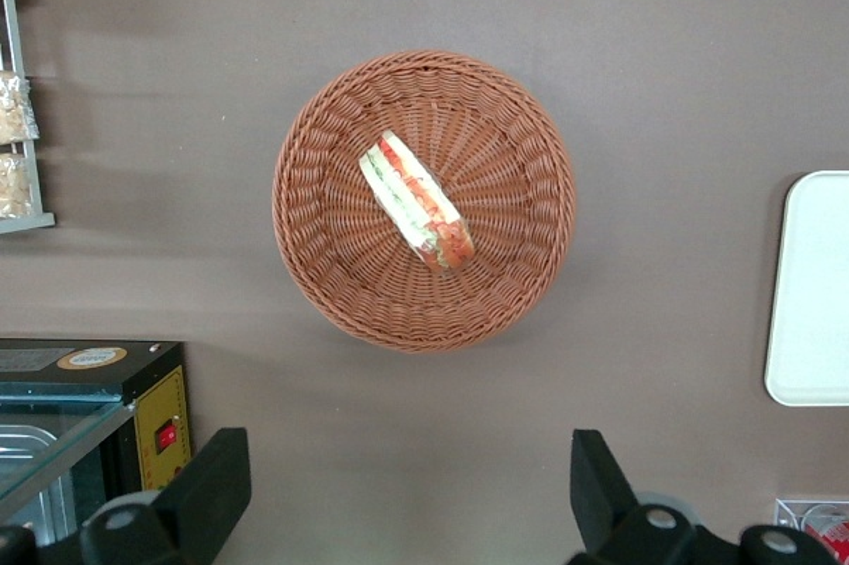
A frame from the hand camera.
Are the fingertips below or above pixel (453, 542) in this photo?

Above

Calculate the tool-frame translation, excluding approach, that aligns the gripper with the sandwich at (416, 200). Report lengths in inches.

0.8 in to the left, 2.1 in up

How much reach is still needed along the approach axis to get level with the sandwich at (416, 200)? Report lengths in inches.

Around 12.9 in

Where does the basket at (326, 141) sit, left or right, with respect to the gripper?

Left

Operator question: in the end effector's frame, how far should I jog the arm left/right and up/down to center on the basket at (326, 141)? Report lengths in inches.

4.5 in to the left, 4.2 in up

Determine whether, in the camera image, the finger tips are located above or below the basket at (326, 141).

Below

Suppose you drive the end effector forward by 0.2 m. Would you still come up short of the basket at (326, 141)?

Yes

